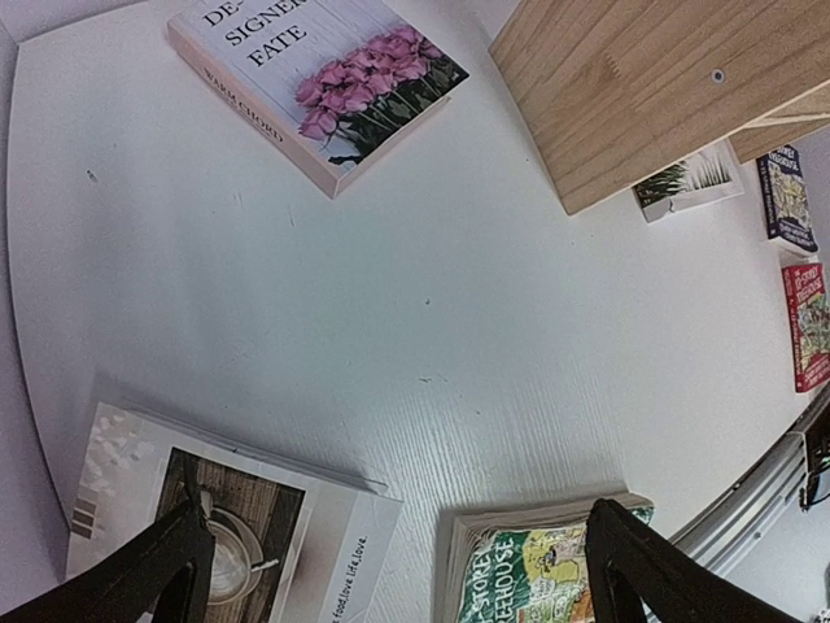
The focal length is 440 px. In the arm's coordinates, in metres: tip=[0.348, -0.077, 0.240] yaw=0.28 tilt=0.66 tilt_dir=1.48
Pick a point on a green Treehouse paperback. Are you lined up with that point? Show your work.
Green Treehouse paperback: pixel (532, 571)
Spot straight below the gripper: (318, 426)
Offset right in the image: about 0.170 m
Offset up in the image: about -0.132 m
Image right, in the arm's axes = (cos(yaw), sin(yaw)) = (cos(0.28), sin(0.28)) = (0.961, 0.276)
Image up, in the arm's axes = (-sin(yaw), cos(yaw)) = (-0.276, 0.961)
Move = offset right * image right + offset up * image up = 0.170 * (0.961, 0.276) + (-0.132) * (-0.276, 0.961) = (0.200, -0.080) m
New position = tip + move = (0.348, -0.077) + (0.200, -0.080) = (0.548, -0.157) m
Length of the move = sqrt(0.200^2 + (-0.080)^2) = 0.215 m
Lined up (within 0.02 m)? 0.215 >= 0.02, so no
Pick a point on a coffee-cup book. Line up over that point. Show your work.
Coffee-cup book: pixel (285, 506)
Spot straight below the gripper: (318, 426)
Offset right in the image: about -0.026 m
Offset up in the image: about -0.051 m
Image right, in the arm's axes = (cos(yaw), sin(yaw)) = (cos(0.28), sin(0.28)) = (0.961, 0.276)
Image up, in the arm's axes = (-sin(yaw), cos(yaw)) = (-0.276, 0.961)
Move = offset right * image right + offset up * image up = -0.026 * (0.961, 0.276) + (-0.051) * (-0.276, 0.961) = (-0.011, -0.056) m
New position = tip + move = (0.348, -0.077) + (-0.011, -0.056) = (0.337, -0.133) m
Length of the move = sqrt((-0.011)^2 + (-0.056)^2) = 0.057 m
Lined up before moving (within 0.02 m)? 0.057 >= 0.02, so no
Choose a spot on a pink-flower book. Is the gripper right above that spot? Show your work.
Pink-flower book: pixel (324, 78)
Spot straight below the gripper: (318, 426)
Offset right in the image: about -0.012 m
Offset up in the image: about 0.263 m
Image right, in the arm's axes = (cos(yaw), sin(yaw)) = (cos(0.28), sin(0.28)) = (0.961, 0.276)
Image up, in the arm's axes = (-sin(yaw), cos(yaw)) = (-0.276, 0.961)
Move = offset right * image right + offset up * image up = -0.012 * (0.961, 0.276) + 0.263 * (-0.276, 0.961) = (-0.084, 0.249) m
New position = tip + move = (0.348, -0.077) + (-0.084, 0.249) = (0.264, 0.172) m
Length of the move = sqrt((-0.084)^2 + 0.249^2) = 0.263 m
Lined up (within 0.02 m)? 0.263 >= 0.02, so no
